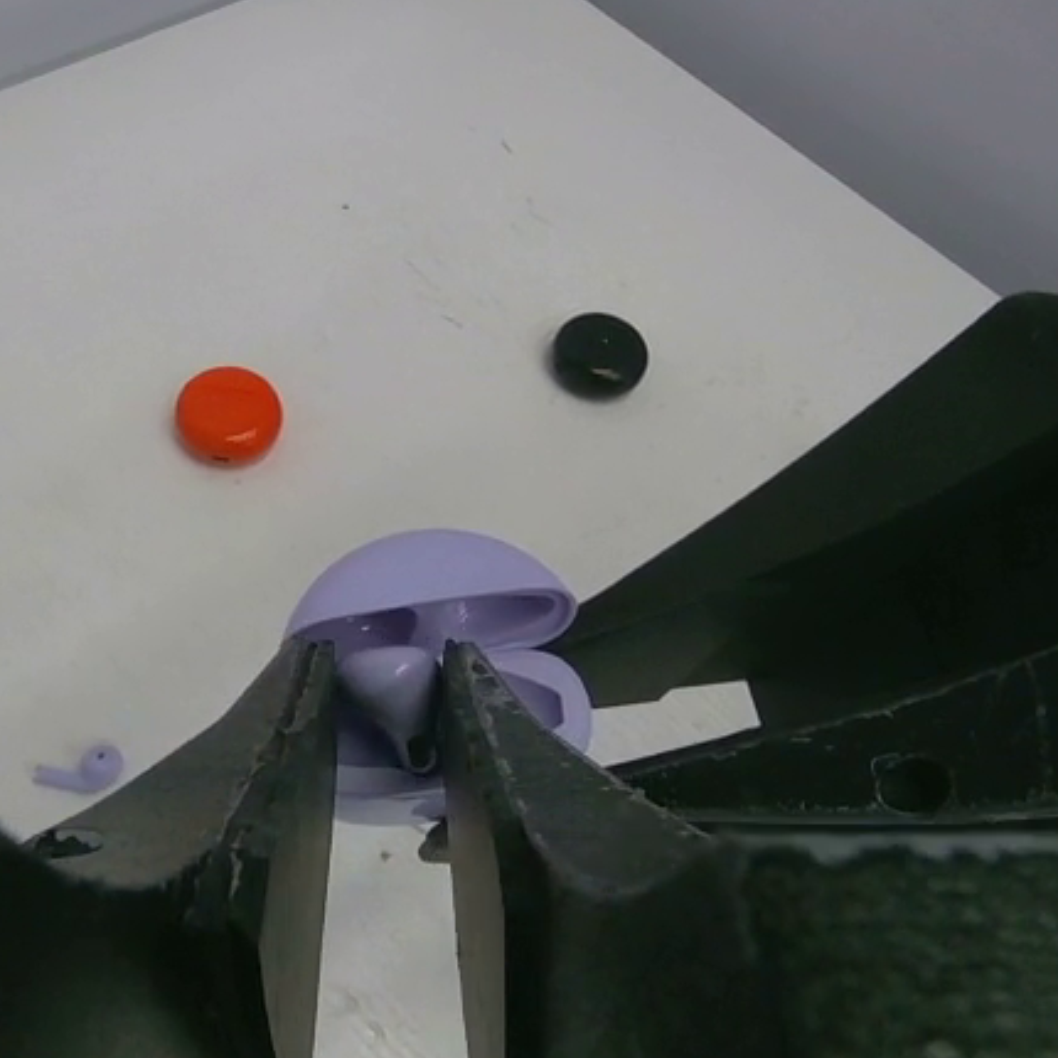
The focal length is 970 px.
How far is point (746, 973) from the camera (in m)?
0.034
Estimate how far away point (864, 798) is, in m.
0.136
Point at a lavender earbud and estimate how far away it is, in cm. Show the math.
Location: (99, 766)
Edges: (48, 785), (122, 759)
Apparent size = √((122 − 48)² + (785 − 759)²) = 78 px
Physical size ≈ 2.9 cm
Distance = focal length × physical size / apparent size = 970 × 2.9 / 78 = 36.1 cm
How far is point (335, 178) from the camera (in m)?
0.552
